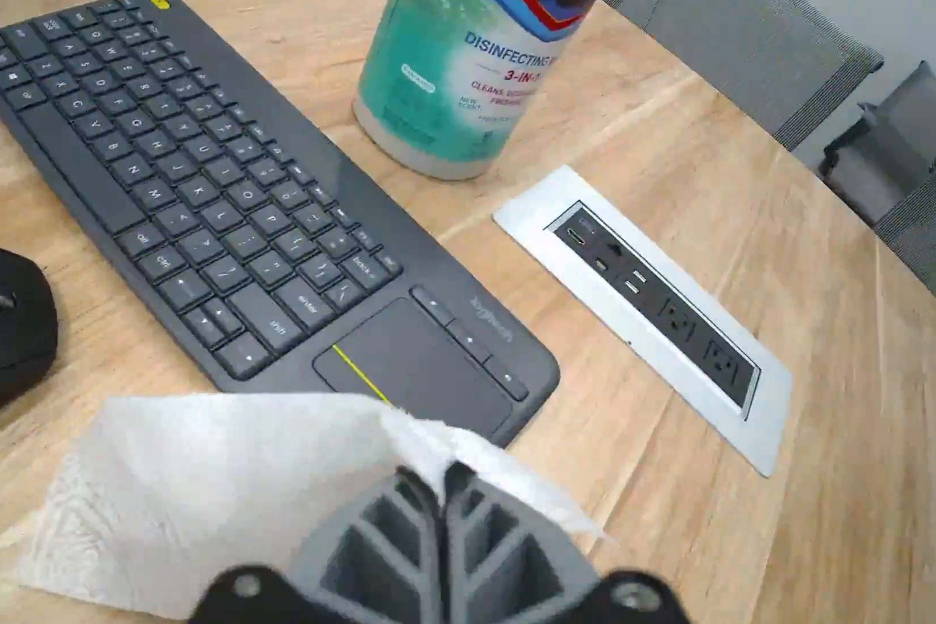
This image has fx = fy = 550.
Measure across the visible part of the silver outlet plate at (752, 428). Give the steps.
Actual size: about 24.9 cm
Opposite edges: (530, 188), (783, 429)
Size in pixels = sqrt((783 - 530)^2 + (429 - 188)^2) = 349 px
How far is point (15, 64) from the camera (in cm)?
25.4
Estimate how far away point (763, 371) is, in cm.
39.7
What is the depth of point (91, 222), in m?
0.229
